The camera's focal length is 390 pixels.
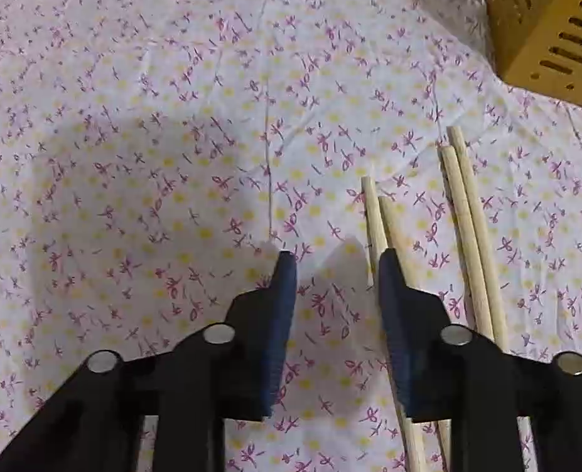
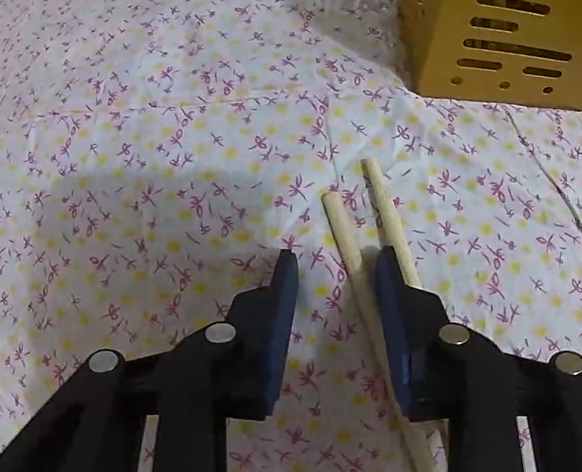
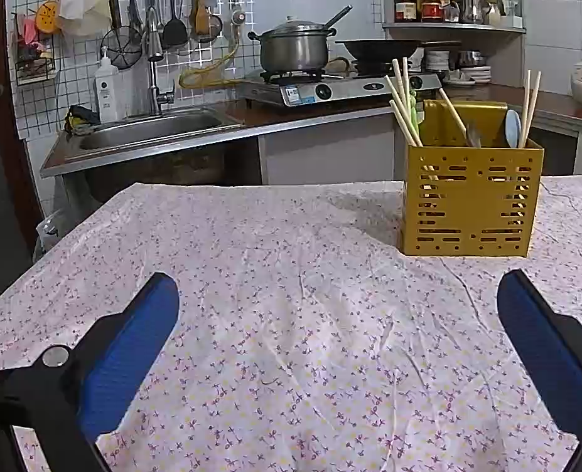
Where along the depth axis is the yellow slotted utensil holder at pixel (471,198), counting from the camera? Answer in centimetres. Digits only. 38.3
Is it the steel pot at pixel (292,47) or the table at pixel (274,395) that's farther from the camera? steel pot
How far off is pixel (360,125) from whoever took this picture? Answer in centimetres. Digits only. 129.1
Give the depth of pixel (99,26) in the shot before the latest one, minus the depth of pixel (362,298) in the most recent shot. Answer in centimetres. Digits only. -18.4
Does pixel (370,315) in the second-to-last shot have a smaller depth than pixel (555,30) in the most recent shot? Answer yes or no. Yes.
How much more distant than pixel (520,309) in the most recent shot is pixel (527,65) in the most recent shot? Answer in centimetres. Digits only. 148.6
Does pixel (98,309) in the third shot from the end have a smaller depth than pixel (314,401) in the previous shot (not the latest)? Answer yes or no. No.
